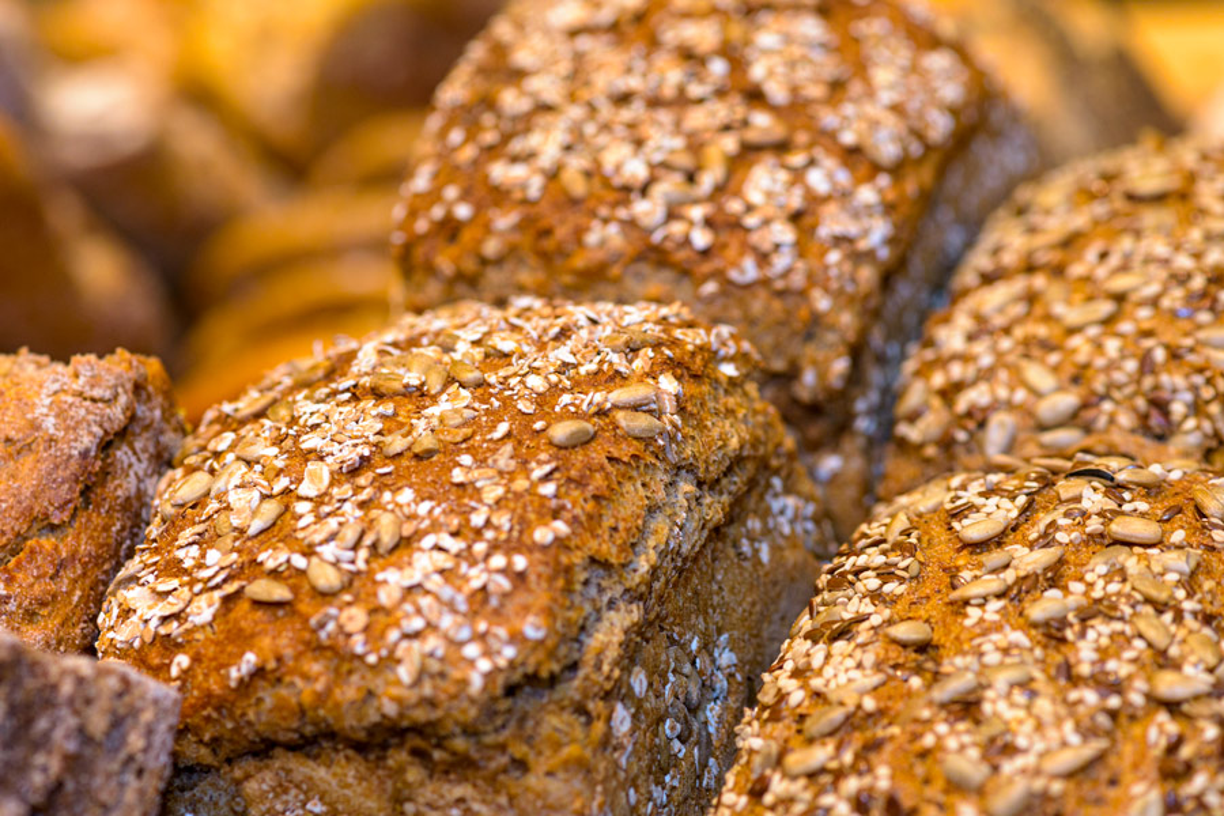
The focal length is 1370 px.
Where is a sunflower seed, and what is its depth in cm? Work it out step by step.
Location: (1072, 758)
Edges: (1041, 769), (1109, 745)
Span in the image = √((1109 − 1041)² + (769 − 745)²) = 72 px
Physical span ≈ 1.3 cm
Depth = focal length × physical span ÷ span in the image = 1370 × 1.3 ÷ 72 = 24.7 cm
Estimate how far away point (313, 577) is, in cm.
26.9
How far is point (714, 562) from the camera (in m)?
0.31
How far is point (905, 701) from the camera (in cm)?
26.7
